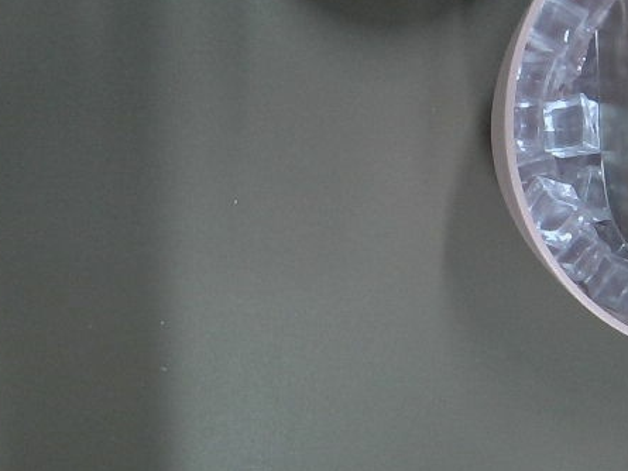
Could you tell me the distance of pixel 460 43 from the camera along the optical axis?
1.117 ft

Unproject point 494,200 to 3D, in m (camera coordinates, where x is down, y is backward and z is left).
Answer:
(-0.019, -0.349, -0.097)

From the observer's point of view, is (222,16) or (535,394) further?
(535,394)

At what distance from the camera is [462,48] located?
341mm

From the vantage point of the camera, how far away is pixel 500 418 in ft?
1.182

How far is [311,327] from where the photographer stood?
0.348m

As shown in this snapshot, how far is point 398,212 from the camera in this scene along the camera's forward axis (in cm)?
34.6

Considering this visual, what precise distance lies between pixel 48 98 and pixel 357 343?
203mm

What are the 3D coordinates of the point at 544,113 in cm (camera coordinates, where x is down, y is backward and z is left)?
(-5.5, -29.0, -10.3)

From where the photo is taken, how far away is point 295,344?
1.143 feet

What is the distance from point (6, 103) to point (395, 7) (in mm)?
204

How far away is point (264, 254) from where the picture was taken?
34.3 cm

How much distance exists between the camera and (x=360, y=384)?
353mm

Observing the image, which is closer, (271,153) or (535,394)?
(271,153)

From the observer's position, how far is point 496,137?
282 mm

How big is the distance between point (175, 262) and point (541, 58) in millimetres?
203

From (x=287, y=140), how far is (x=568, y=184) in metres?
0.139

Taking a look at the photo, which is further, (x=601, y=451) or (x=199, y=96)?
(x=601, y=451)

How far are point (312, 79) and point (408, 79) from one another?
0.050 m

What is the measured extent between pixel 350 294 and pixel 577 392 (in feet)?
0.458

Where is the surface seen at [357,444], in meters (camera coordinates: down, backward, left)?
(0.114, -0.356, -0.024)
